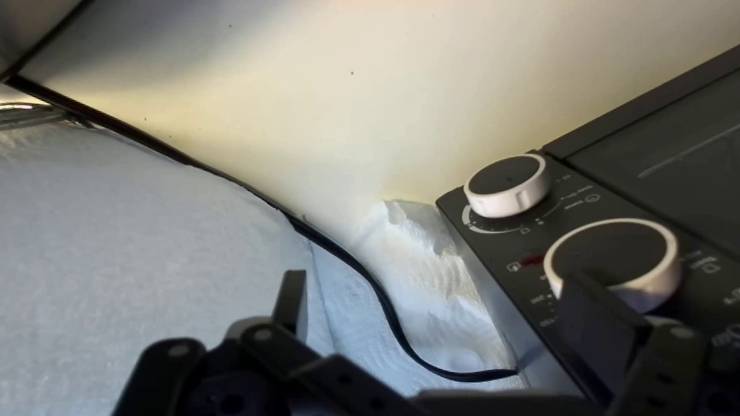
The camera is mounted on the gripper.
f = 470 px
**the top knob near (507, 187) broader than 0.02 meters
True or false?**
true

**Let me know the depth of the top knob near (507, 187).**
That's 22.9 centimeters.

